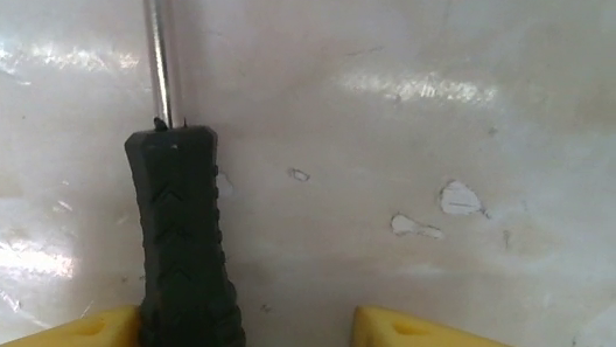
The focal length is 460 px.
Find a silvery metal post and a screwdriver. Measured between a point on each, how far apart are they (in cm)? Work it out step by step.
Silvery metal post: at (165, 112), depth: about 8.5 cm
Screwdriver: at (193, 338), depth: about 7.9 cm
Difference across the image: about 4.0 cm
Depth difference = 8.5 - 7.9 = 0.6 cm
Total distance = sqrt(difference across the image^2 + depth difference^2) = sqrt(4.0^2 + 0.6^2) = 4.0 cm
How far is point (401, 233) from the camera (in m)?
0.090
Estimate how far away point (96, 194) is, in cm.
8.9
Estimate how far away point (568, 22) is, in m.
0.082
